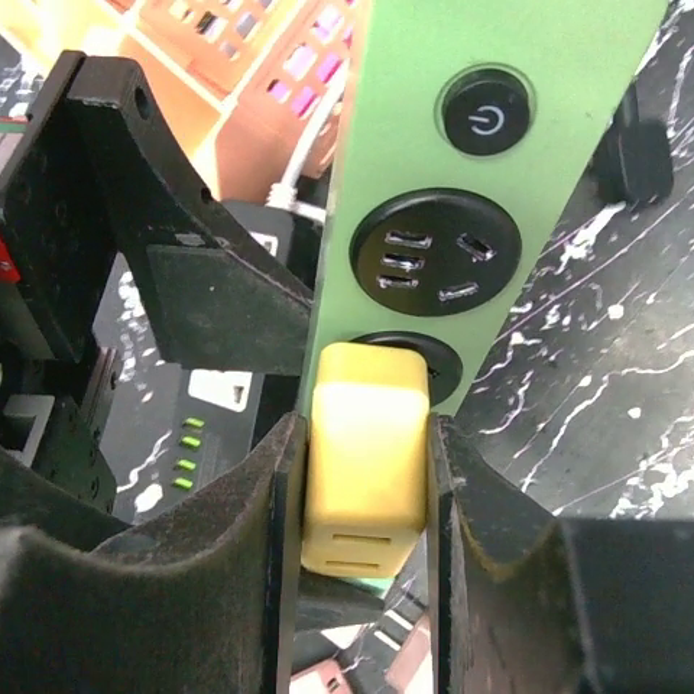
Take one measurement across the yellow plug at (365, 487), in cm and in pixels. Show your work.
Actual size ~ 5.4 cm
Endpoints: (360, 577), (375, 346)
Size in pixels = sqrt((375 - 360)**2 + (577 - 346)**2) = 231 px
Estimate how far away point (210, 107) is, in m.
0.307
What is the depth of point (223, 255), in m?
0.172
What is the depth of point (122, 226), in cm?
16.6
